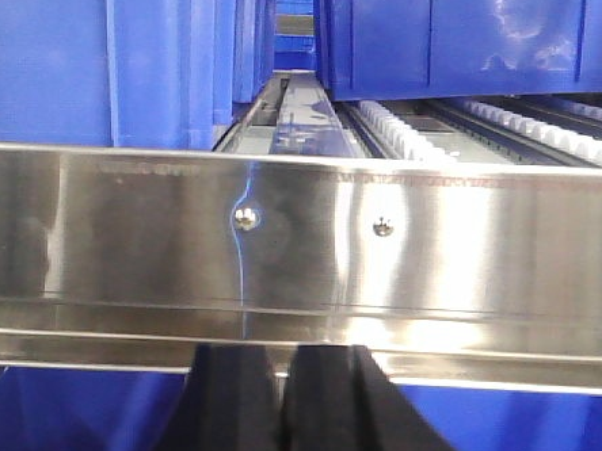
> Between the point at (601, 360) and the point at (77, 438), what's closest to the camera?
The point at (601, 360).
> distance from the point at (61, 99) to the point at (601, 360)?
25.4 cm.
> What's the camera's distance to the point at (322, 421)?
9.3 cm.
> How far does the camera sit from the point at (548, 62)?
86.9 cm.
> From where this photo was taken, how far away is the point at (147, 88)?
28.9 cm.
